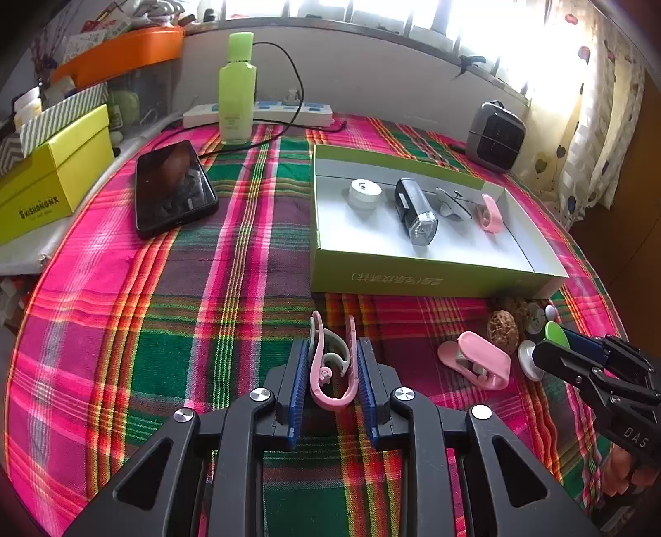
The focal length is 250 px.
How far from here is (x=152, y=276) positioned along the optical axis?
14.2 centimetres

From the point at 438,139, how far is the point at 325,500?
0.60 meters

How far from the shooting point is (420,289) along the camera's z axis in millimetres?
156

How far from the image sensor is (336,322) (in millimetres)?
143

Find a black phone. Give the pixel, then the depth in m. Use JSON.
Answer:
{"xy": [172, 191], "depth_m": 0.185}

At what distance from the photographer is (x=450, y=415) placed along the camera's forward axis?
2.71 inches

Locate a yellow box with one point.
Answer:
(54, 178)

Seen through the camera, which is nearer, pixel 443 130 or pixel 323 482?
pixel 323 482

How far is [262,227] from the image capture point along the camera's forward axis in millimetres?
186

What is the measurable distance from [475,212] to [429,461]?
282 mm

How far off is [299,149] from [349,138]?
97mm

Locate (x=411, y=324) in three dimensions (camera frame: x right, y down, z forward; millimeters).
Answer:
(50, 27, 150)

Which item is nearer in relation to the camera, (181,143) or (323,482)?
(323,482)

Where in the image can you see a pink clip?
[334,368]

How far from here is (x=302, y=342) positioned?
0.11 metres

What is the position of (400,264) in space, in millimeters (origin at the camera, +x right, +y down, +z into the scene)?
(39, -9, 137)

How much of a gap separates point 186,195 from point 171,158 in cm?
8.8

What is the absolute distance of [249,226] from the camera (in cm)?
18.2

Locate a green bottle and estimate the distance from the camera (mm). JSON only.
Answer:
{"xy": [238, 89], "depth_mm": 226}

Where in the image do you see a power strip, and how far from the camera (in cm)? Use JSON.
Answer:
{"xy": [315, 117], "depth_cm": 34.7}

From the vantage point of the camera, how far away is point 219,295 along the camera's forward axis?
143mm

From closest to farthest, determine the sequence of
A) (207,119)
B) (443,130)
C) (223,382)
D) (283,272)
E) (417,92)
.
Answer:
1. (223,382)
2. (283,272)
3. (207,119)
4. (417,92)
5. (443,130)
